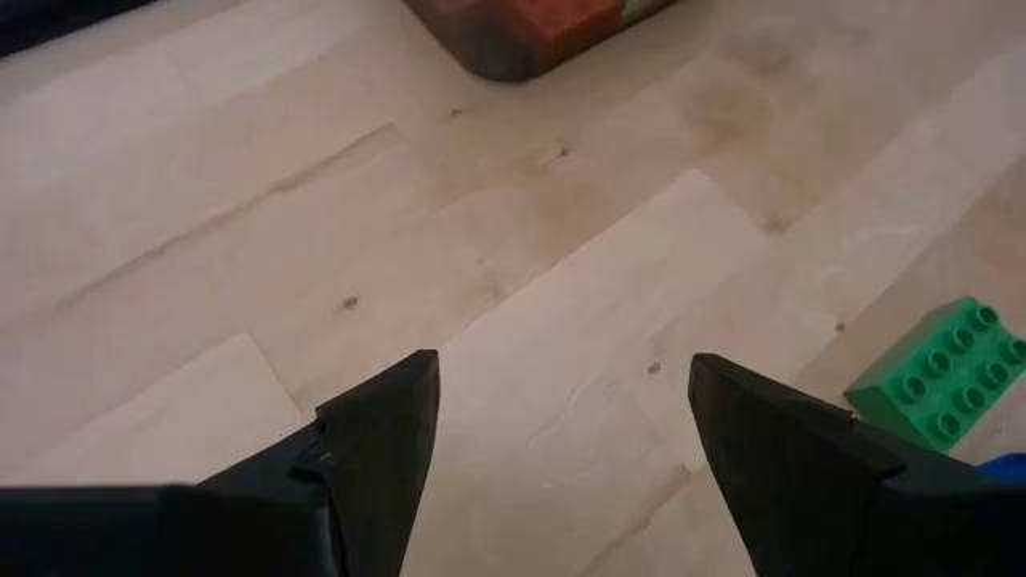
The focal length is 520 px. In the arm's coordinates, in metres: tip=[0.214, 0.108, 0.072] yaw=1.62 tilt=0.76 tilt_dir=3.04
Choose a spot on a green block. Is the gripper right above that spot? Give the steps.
Green block: at (940, 372)
Spot straight below the gripper: (512, 440)
Offset right in the image ≈ 0.158 m
Offset up in the image ≈ 0.024 m
Image right, in the arm's axes = (cos(yaw), sin(yaw)) = (cos(1.62), sin(1.62)) = (-0.049, 0.999)
Image up, in the arm's axes = (-sin(yaw), cos(yaw)) = (-0.999, -0.049)
Move = offset right × image right + offset up × image up = 0.158 × (-0.049, 0.999) + 0.024 × (-0.999, -0.049) = (-0.032, 0.157) m
Goal = tip + move = (0.214, 0.108) + (-0.032, 0.157) = (0.182, 0.265) m
Length of the move = √((-0.032)² + 0.157²) = 0.160 m
Lined up (within 0.02 m)? 0.160 ≥ 0.02, so no
